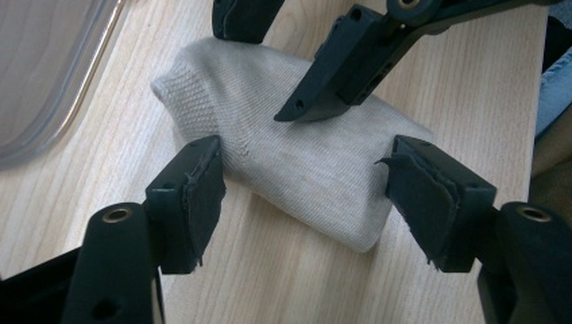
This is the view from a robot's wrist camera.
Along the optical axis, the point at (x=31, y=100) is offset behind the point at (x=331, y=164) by 35 mm.
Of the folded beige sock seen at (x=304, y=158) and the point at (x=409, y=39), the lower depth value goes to the point at (x=409, y=39).
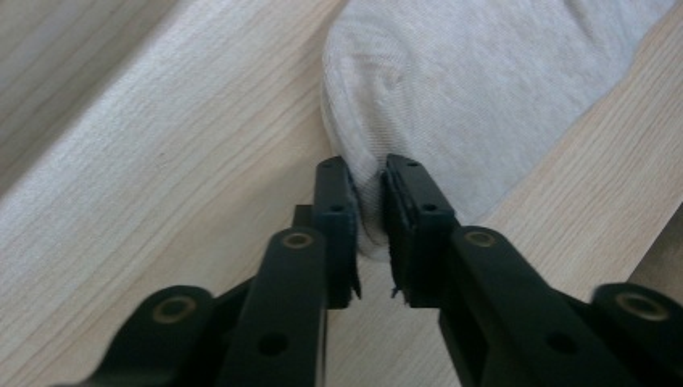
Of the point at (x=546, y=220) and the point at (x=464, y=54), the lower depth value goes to the point at (x=464, y=54).
